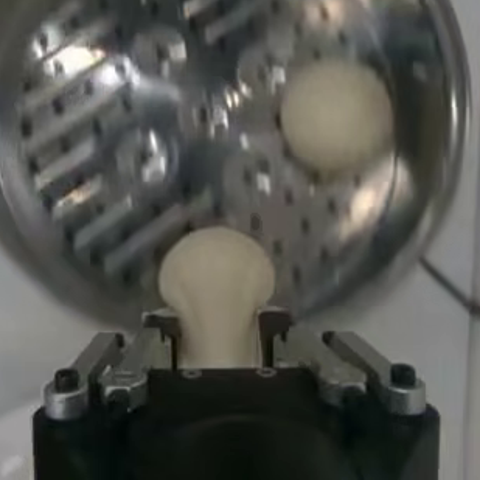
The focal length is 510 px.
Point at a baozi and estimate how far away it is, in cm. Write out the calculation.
Location: (333, 114)
Endpoints: (321, 59), (350, 175)
Apparent size = √((350 − 321)² + (175 − 59)²) = 120 px
True size ≈ 8.0 cm
Distance from the camera = focal length × true size / apparent size = 510 × 8.0 / 120 = 34.0 cm
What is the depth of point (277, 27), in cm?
35.2
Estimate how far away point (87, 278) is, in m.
0.323
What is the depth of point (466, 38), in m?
0.544
